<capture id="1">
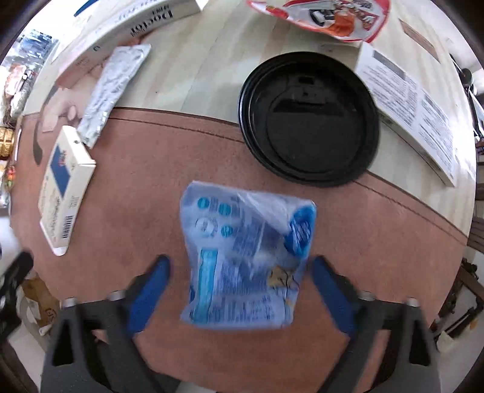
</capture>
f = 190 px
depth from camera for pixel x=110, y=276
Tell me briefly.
About 5.1 in.
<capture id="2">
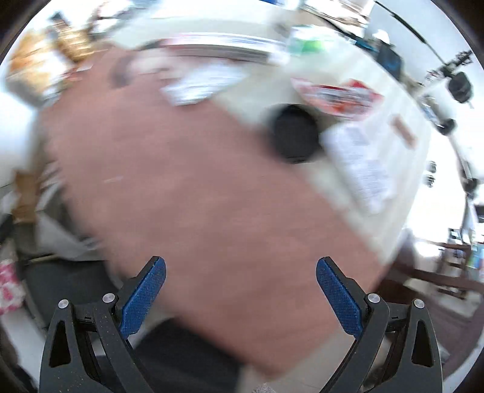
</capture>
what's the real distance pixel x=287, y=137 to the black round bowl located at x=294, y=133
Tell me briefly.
Close to 0.5 in.
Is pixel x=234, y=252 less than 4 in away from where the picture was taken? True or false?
False
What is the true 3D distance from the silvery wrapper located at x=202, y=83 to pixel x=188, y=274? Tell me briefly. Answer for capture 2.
roughly 11.6 in
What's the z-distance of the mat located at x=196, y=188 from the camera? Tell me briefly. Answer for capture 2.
It's about 9.5 in away.
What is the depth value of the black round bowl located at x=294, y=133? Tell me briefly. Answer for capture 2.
I'd say 9.3 in.
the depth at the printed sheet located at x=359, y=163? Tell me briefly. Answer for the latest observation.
Approximately 9.1 in.
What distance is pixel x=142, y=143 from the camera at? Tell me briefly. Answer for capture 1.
Roughly 4.6 in.
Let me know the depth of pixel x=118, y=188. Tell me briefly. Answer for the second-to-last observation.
The camera is 4.8 in from pixel x=118, y=188.
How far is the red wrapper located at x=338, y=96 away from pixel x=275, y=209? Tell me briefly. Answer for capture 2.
It's about 8.6 in.
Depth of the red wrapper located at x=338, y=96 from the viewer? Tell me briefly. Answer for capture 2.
Roughly 9.4 in.
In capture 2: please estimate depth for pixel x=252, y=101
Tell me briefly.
I'd say 9.8 in.
